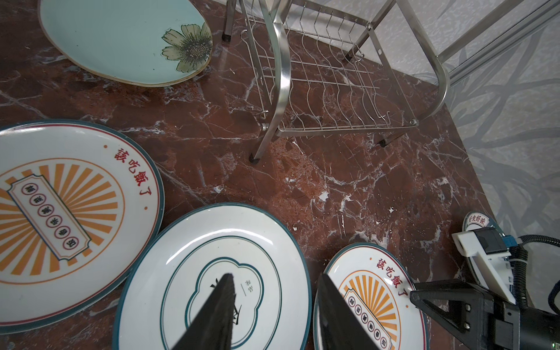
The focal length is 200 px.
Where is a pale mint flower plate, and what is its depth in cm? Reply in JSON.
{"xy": [142, 43], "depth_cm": 28.7}
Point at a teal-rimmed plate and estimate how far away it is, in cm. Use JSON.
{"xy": [370, 277], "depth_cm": 31.3}
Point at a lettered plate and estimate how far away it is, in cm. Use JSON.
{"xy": [82, 188], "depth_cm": 20.7}
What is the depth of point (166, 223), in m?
0.231
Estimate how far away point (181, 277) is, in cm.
21.5
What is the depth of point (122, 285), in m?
0.198
